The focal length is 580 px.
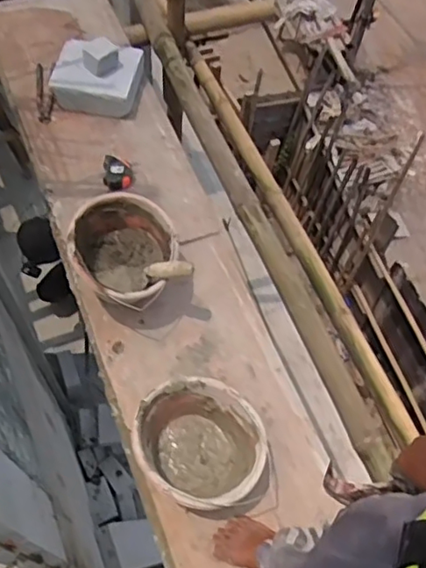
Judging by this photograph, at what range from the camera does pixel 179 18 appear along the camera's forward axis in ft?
6.53

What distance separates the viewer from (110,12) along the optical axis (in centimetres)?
200.7

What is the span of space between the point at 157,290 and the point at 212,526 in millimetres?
496

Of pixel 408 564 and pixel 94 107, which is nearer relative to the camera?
pixel 408 564

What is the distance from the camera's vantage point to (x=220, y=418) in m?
1.21

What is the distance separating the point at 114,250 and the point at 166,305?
180 mm

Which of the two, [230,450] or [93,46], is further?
[93,46]

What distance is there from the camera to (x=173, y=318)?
1.38 metres

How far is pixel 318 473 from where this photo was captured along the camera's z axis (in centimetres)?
119.5

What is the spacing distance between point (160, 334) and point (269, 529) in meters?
0.49

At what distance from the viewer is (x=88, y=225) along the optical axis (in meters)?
1.32

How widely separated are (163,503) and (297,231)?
0.88 meters

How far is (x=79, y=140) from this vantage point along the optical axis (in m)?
1.63

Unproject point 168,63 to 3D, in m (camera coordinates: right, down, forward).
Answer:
(-0.140, -0.689, 1.859)

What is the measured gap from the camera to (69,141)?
162.3cm

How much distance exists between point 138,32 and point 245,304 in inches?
45.81

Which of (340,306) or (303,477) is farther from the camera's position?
(340,306)

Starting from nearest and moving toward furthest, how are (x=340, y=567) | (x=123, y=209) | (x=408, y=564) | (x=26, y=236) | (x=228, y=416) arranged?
(x=408, y=564), (x=340, y=567), (x=228, y=416), (x=123, y=209), (x=26, y=236)

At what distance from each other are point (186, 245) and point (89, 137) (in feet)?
1.52

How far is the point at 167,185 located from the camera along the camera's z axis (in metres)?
1.56

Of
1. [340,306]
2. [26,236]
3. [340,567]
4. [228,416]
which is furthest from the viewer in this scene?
[26,236]

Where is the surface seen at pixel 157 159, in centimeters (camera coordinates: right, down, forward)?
(-15.5, -34.3, 162.5)

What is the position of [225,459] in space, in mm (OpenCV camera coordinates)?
(27, 366, 1198)
